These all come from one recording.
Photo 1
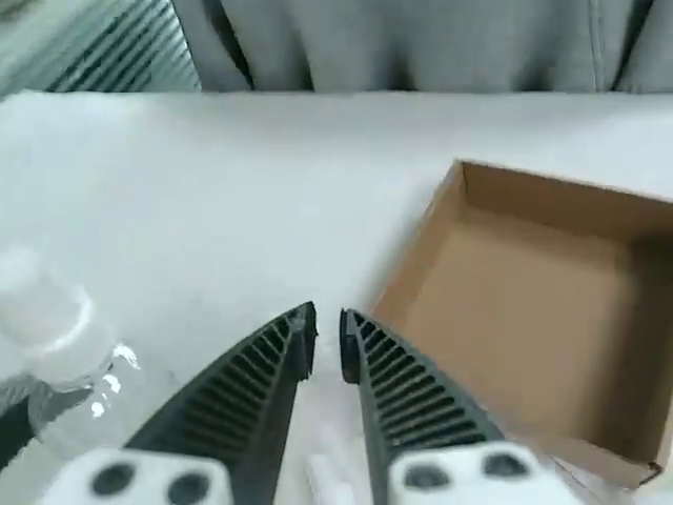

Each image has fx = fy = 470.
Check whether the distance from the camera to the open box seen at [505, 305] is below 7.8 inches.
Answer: No.
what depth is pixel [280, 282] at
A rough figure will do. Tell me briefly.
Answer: Roughly 15 inches from the viewpoint.
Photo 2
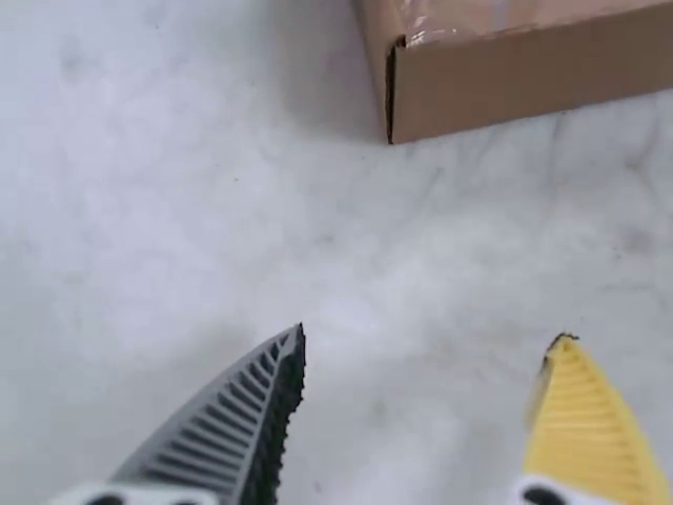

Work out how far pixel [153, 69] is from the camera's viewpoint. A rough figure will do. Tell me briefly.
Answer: I'd say 7 inches.
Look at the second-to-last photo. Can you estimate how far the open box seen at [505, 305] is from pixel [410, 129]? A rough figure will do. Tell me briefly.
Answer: I get 8 inches.
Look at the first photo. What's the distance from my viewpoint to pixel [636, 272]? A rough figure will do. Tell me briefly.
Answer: 12 inches from the camera.
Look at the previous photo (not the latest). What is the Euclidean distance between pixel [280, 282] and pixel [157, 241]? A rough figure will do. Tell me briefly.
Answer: Around 5 inches, point to point.
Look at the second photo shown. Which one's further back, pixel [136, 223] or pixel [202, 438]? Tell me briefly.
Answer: Pixel [136, 223] is more distant.
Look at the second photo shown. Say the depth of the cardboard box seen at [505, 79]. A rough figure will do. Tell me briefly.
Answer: Depth: 5 inches.
